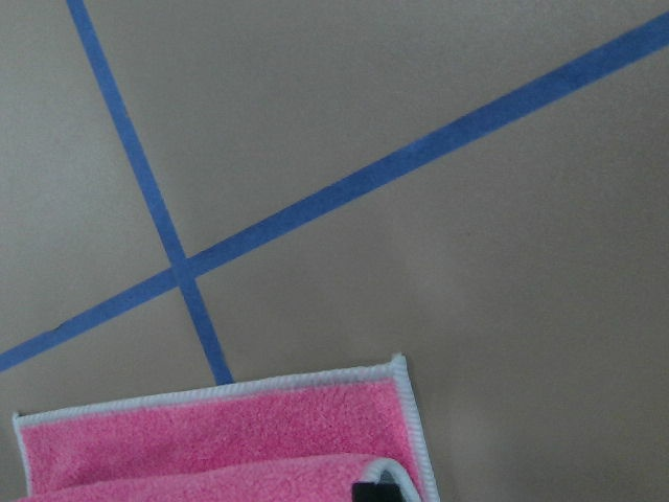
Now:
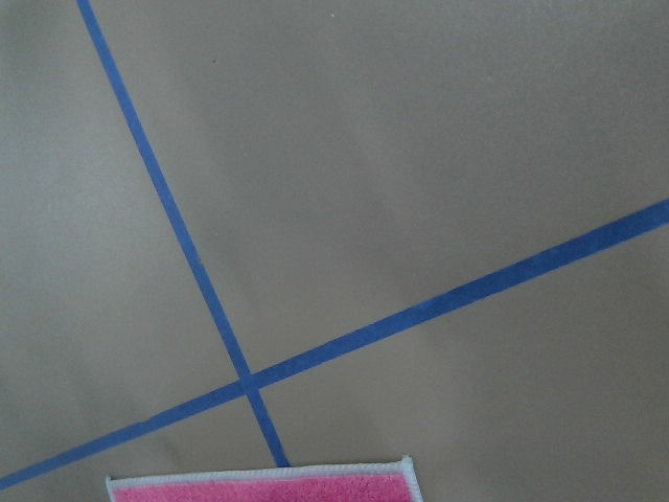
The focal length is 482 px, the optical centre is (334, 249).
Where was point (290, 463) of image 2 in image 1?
[233, 376]
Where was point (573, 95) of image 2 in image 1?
out of view
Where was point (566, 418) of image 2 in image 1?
[606, 289]
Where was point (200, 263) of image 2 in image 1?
[126, 117]
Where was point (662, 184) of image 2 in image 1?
out of view
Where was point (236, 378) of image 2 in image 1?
[168, 265]
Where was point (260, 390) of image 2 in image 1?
[197, 279]
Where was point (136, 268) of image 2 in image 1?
[47, 131]
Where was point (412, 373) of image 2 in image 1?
[396, 242]
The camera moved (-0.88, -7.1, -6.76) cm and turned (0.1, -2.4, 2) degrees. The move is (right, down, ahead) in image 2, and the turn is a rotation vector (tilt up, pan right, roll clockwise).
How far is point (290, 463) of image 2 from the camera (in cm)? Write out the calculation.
In image 1: (233, 376)
Lens distortion: small
Corrected for the turn = (233, 376) rotated by (-0.1, 2.4, -2) degrees = (258, 379)
Disparity in y = 379 - 463 = -84 px
Pixels from centre = 379 - 249 = 130 px
Depth = (focal length * move down - pixels from centre * move ahead) / disparity = (482 * (-7.1) - 130 * (-6.76)) / (-84) = (-3422.2 - (-878.8)) / (-84) = -2543.4 / (-84) = 30.3 cm
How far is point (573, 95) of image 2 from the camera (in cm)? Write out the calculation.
In image 1: out of view, so can't triangulate
Estimated depth ~ 21.9 cm
